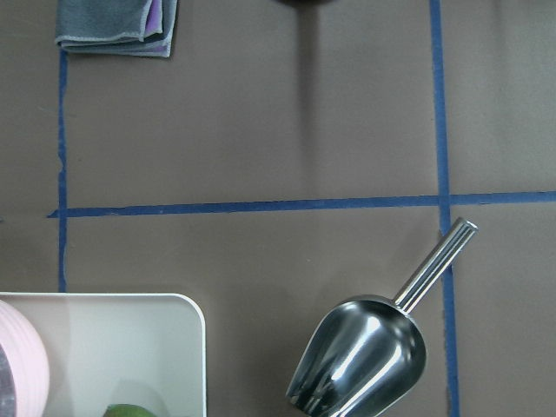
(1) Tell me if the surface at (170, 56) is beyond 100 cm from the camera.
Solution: no
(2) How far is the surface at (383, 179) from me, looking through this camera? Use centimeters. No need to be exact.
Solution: about 40 cm
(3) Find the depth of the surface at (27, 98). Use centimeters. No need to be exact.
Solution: about 46 cm
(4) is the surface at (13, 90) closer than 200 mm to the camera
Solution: no
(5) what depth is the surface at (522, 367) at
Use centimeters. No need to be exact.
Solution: about 38 cm
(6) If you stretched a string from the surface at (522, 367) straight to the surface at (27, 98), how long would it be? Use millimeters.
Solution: about 591 mm
